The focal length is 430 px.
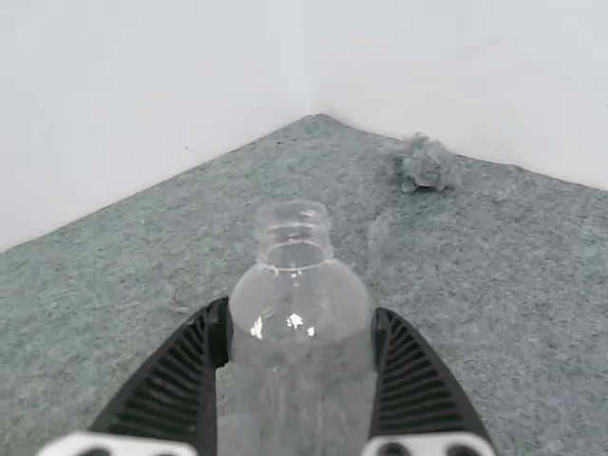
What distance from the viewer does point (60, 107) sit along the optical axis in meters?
0.400

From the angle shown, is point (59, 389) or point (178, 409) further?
point (59, 389)

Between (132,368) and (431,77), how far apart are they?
38.2 cm

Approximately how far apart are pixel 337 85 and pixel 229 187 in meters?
0.206

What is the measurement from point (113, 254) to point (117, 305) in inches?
2.86

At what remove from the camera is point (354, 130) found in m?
0.533

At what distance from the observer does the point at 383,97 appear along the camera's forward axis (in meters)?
0.504

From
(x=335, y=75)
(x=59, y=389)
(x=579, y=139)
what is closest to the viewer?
(x=59, y=389)

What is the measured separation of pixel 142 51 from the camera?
0.430 meters

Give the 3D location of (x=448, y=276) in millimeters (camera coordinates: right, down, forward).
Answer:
(96, 34, 303)

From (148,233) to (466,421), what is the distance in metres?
0.373

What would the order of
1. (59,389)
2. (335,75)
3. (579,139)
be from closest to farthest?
(59,389), (579,139), (335,75)

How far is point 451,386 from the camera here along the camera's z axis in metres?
0.090

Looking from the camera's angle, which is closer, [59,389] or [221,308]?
[221,308]

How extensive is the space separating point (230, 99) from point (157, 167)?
0.119 m

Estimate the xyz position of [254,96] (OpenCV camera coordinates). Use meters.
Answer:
(-0.073, -0.165, 0.534)

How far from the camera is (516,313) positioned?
26.8 cm

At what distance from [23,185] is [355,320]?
40.5 centimetres

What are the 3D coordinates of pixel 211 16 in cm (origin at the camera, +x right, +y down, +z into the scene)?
(-10.9, -22.9, 46.4)

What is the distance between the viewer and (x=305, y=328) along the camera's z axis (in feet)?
0.388

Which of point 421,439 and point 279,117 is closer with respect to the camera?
point 421,439

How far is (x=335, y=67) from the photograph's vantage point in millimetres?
535

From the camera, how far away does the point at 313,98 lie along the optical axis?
59.2cm
